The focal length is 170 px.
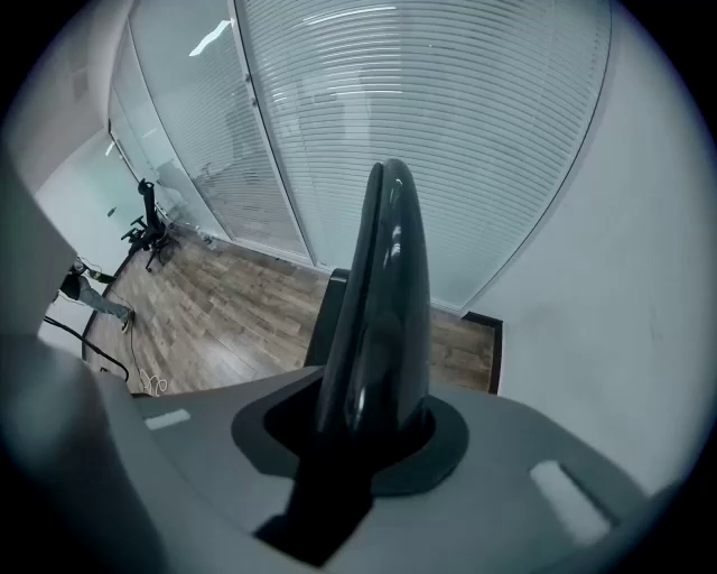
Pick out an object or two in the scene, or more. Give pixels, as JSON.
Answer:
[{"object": "glossy black backrest", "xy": [382, 279]}]

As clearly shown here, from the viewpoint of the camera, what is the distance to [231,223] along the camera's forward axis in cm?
136.3

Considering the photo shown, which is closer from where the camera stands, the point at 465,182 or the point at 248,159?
the point at 465,182

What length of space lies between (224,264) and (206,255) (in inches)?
17.51

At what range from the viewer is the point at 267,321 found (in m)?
1.14

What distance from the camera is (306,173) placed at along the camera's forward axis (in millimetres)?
692

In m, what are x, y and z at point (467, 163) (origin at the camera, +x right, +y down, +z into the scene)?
(0.364, -0.397, 0.423)

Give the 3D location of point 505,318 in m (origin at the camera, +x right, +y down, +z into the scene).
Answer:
(1.019, 0.237, 0.922)

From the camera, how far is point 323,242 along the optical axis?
3.532ft

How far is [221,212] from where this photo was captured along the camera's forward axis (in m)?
1.26

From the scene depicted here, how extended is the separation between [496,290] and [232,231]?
7.468ft

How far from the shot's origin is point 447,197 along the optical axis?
55.4 cm

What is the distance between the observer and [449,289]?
960mm

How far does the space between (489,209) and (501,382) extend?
99.6cm

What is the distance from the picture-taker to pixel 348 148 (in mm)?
539

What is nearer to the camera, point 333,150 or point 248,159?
point 333,150

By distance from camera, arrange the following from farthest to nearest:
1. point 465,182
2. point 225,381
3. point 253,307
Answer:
point 253,307 → point 225,381 → point 465,182

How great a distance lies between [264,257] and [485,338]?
196.6 cm
